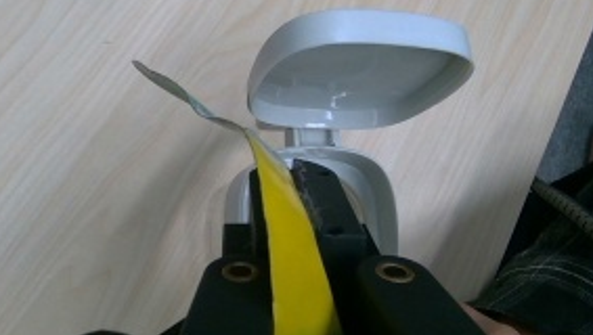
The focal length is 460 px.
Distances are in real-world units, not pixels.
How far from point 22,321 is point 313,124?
202 millimetres

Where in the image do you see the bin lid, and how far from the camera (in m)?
(361, 65), 0.165 m

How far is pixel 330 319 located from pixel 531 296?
0.263 metres

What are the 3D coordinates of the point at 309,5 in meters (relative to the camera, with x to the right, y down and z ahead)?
(0.008, -0.120, 0.339)

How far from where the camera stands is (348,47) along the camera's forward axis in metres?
0.147

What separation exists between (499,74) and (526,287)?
17.2cm

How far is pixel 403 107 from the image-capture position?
0.196 m

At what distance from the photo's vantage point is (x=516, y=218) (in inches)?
14.15

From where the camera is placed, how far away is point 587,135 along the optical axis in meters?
1.232

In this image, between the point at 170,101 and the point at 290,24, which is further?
the point at 170,101

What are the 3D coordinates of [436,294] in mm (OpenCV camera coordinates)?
(20, 19, 69)

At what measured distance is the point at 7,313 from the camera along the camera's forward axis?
24.4 cm

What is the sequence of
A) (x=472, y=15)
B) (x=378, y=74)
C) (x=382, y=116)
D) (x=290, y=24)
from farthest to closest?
(x=472, y=15), (x=382, y=116), (x=378, y=74), (x=290, y=24)

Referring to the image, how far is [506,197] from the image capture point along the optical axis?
35.9 cm

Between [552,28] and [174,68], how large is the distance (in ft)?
1.037

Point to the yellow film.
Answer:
(292, 264)

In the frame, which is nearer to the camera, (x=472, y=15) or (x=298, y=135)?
(x=298, y=135)

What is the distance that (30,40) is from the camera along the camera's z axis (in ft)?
0.901

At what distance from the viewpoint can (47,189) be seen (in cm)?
26.2
